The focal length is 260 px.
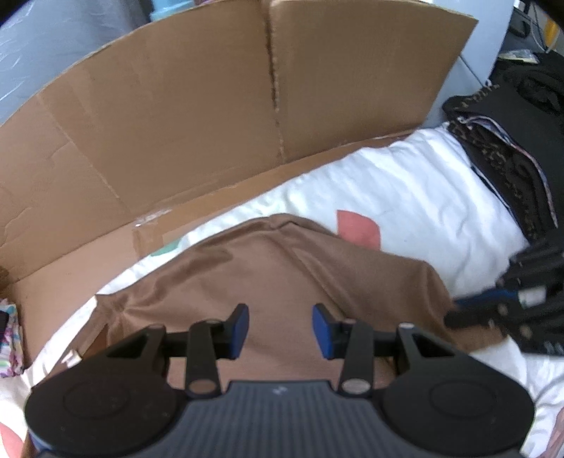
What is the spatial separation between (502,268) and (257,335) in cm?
26.3

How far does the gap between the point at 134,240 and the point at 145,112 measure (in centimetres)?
16.5

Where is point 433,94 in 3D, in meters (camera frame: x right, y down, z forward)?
(0.195, -0.192, 0.246)

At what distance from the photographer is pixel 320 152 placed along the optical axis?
293 millimetres

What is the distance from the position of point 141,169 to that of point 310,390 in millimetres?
264

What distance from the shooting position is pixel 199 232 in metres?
0.267

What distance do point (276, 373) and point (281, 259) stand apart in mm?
97

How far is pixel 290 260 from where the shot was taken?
226mm

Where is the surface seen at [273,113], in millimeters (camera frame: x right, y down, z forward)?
(-7, -126, 227)

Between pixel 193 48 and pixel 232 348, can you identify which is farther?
pixel 193 48

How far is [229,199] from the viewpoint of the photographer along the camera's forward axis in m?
0.293

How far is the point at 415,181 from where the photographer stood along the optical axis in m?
0.248

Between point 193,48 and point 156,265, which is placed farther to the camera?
point 156,265

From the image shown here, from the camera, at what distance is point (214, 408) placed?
5.0 centimetres

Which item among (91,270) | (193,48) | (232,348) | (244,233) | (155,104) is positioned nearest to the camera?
(232,348)

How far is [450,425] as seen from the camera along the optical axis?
0.122 feet

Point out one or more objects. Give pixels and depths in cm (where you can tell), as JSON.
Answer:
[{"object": "brown garment", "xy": [282, 267], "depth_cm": 22.3}, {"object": "patterned cloth", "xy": [7, 338]}, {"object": "opened cardboard box", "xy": [212, 123], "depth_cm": 21.9}]

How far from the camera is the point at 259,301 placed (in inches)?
8.41
